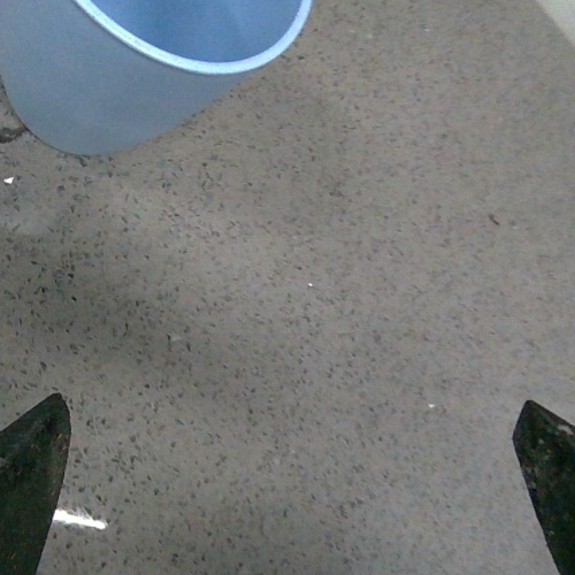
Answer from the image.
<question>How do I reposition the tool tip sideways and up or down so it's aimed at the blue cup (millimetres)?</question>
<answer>Left: 43 mm, up: 55 mm</answer>
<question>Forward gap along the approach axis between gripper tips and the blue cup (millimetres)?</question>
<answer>62 mm</answer>
